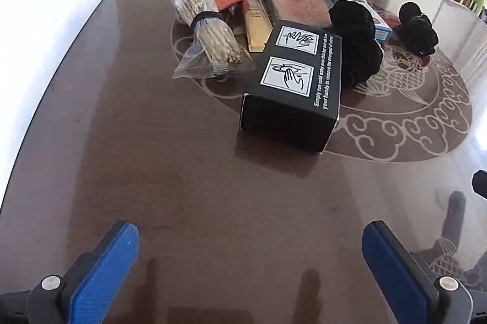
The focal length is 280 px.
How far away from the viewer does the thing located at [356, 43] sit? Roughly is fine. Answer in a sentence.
The distance between the lens and the thing located at [356, 43] is 22 cm.
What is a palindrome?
A palindrome is a word or phrase that reads the same forwards and backwards.
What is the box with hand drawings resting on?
A shiny brown tabletop
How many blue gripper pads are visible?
Two
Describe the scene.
A glossy brown surface with a pale decorative pattern fills most of the view. Toward the top are a black box with white hand drawings, a bundle of thin sticks in clear plastic, a tan object and some fuzzy black items. Two gripper fingers with blue pads show at the bottom corners.
